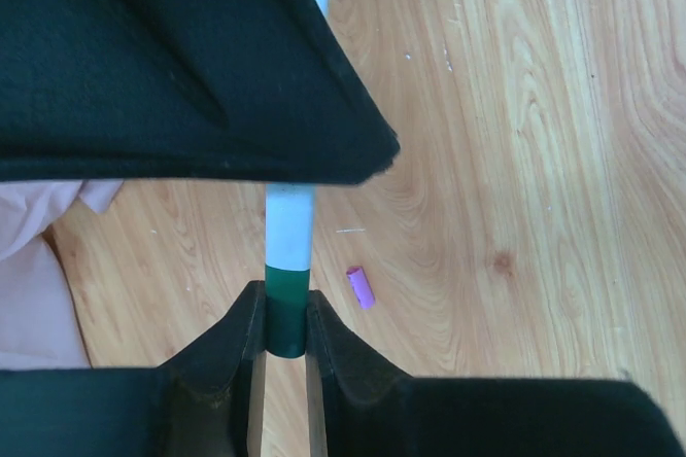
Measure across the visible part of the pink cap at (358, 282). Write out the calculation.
Actual span ≈ 3.3 cm
Opposite edges: (352, 266), (369, 307)
Apparent span = √((369 − 352)² + (307 − 266)²) = 44 px
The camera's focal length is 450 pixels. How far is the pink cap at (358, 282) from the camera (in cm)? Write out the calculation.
Distance = focal length × actual span / apparent span = 450 × 3.3 / 44 = 33.8 cm
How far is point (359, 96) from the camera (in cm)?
8.2
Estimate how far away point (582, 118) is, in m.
0.237
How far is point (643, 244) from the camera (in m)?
0.245
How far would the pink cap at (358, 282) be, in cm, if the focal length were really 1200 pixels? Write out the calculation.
Distance = focal length × actual span / apparent span = 1200 × 3.3 / 44 = 90.0 cm
